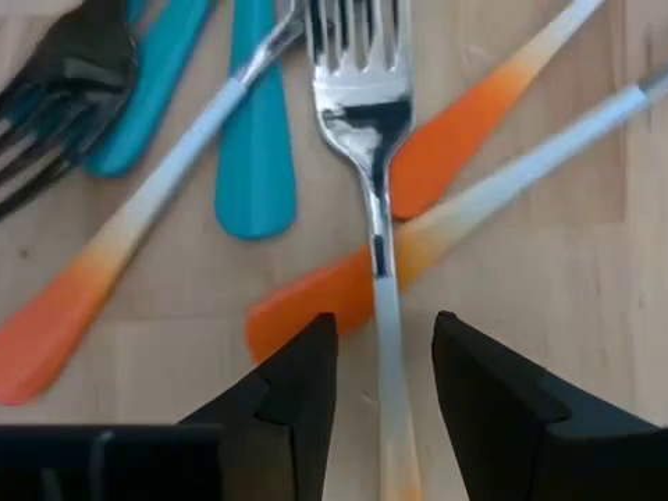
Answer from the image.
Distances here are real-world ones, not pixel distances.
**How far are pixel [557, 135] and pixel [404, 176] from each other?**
4.1 cm

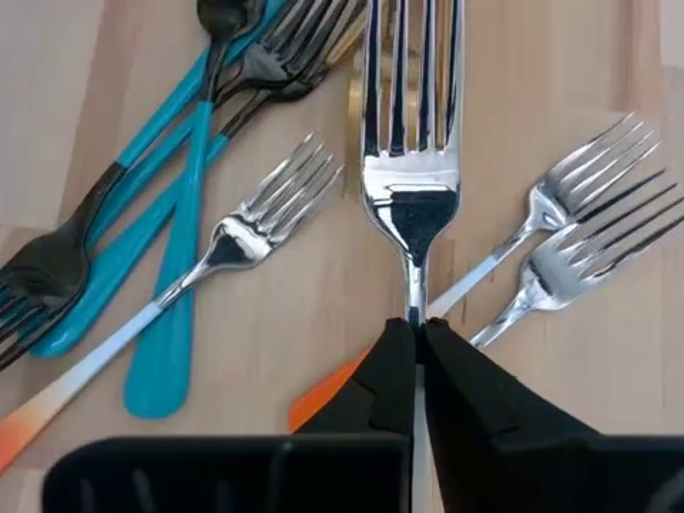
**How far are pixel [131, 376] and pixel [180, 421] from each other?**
2.2 cm

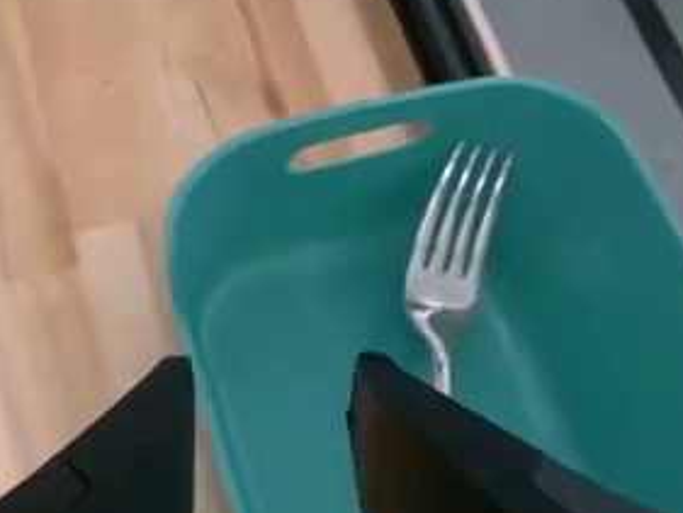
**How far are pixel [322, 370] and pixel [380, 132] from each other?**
8.3 cm

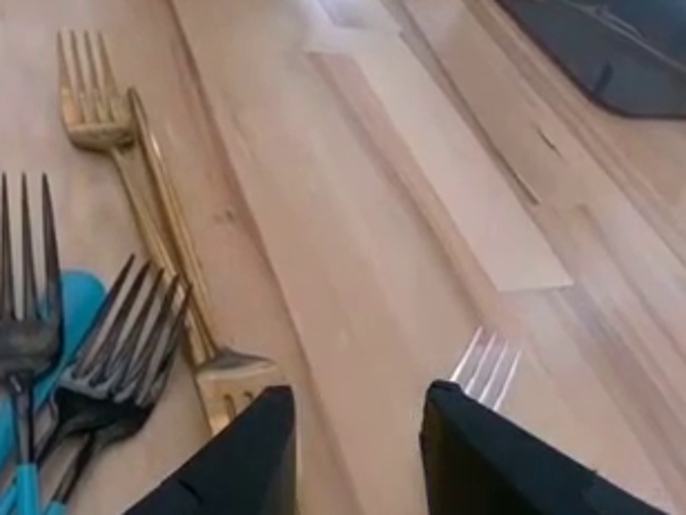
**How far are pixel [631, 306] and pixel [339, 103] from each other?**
16.7 cm

